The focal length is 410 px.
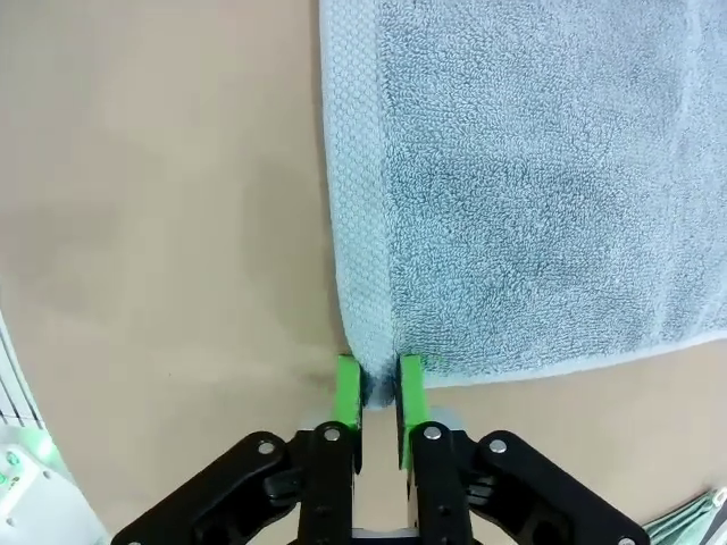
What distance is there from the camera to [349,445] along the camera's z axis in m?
0.099

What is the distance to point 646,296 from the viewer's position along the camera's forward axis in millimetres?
159

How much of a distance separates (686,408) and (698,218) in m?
0.130

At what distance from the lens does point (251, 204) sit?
5.05 inches

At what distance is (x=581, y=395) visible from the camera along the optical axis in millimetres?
174

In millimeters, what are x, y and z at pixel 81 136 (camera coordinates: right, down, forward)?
(-97, -49, 111)

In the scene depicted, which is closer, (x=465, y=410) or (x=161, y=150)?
(x=161, y=150)

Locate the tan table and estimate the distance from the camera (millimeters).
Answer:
(149,170), 120 millimeters

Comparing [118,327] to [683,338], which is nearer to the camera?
[118,327]

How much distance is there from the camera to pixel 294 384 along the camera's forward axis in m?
0.154

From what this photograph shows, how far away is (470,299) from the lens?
0.487ft

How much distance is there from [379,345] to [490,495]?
0.071 meters

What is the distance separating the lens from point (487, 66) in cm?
11.9

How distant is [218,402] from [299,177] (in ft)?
0.308

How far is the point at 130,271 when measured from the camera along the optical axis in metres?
0.131

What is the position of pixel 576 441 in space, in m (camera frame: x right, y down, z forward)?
(0.112, 0.085, 0.187)

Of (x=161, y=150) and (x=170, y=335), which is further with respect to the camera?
(x=170, y=335)

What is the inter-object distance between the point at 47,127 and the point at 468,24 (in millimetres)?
150
